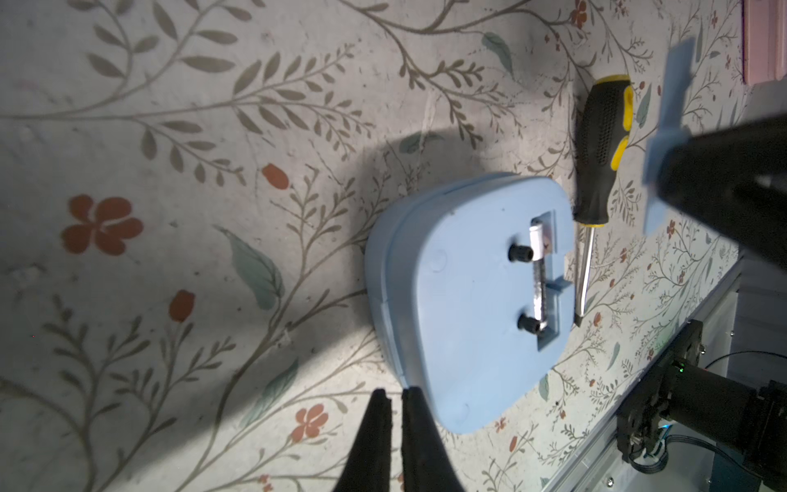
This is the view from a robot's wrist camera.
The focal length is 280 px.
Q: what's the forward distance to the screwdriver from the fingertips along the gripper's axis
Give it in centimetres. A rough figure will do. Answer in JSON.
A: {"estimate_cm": 11}
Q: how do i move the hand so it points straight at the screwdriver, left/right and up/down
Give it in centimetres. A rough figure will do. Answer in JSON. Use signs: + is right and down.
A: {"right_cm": 12, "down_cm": -7}
